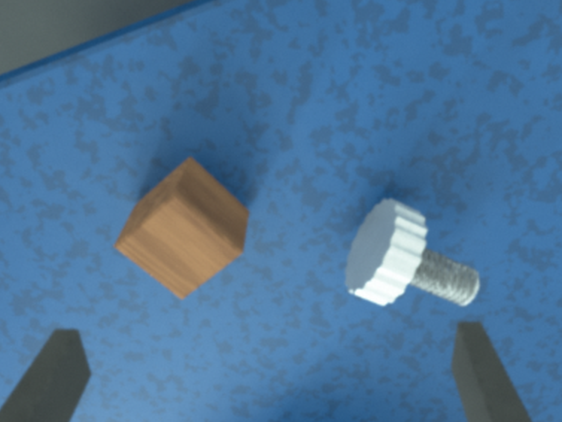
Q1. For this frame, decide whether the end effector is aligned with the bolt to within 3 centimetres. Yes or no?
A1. no

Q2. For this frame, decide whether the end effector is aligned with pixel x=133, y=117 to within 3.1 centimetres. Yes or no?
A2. no

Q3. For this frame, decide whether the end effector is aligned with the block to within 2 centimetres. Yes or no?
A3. no

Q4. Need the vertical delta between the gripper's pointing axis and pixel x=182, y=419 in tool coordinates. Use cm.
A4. 13.9 centimetres down

